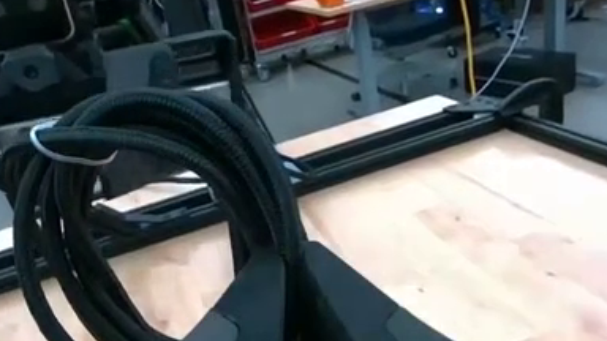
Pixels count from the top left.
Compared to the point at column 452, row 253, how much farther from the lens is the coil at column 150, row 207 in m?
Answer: approximately 0.14 meters
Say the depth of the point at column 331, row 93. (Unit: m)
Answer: approximately 3.38 meters
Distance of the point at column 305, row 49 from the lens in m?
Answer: approximately 4.05 meters
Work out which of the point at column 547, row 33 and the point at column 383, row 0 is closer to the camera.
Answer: the point at column 383, row 0
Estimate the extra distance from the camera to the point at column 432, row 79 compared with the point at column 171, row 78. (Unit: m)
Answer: approximately 3.00 meters
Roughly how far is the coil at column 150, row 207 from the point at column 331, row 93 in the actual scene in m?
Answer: approximately 2.86 meters
